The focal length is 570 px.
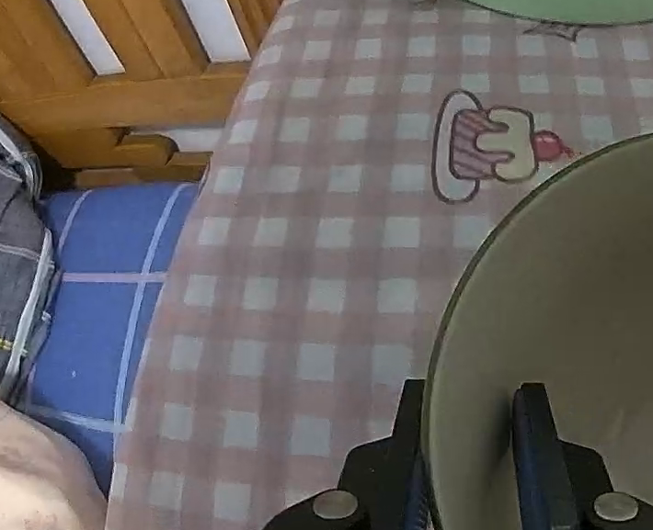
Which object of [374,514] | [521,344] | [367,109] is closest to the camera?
[374,514]

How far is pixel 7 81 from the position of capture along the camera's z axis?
60.1 cm

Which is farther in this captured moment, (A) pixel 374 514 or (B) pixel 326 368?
(B) pixel 326 368

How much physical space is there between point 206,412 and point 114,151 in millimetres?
601

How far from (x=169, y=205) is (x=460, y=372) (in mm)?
561

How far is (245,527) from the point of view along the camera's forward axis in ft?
0.522

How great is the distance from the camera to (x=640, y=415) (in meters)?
0.120

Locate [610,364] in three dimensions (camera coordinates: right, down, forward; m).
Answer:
(0.065, 0.024, 0.118)

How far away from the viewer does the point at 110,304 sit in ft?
1.887

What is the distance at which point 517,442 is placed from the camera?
9.5cm

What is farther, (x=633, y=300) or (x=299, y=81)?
(x=299, y=81)

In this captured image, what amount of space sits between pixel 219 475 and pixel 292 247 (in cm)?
8.2

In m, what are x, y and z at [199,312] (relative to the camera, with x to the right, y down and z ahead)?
(-0.046, 0.017, 0.198)

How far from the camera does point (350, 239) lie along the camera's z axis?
0.196 m

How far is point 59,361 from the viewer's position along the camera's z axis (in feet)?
1.869

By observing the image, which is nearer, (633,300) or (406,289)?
(633,300)

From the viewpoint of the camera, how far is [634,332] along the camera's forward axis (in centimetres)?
11.7

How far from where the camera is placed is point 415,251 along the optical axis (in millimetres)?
187

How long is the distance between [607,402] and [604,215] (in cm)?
4.6

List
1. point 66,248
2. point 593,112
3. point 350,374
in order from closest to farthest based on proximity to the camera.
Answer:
1. point 350,374
2. point 593,112
3. point 66,248

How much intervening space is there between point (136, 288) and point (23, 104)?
1.008 feet

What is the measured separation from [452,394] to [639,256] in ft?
0.184

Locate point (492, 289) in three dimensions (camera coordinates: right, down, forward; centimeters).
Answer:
(3.1, 0.5, 10.4)
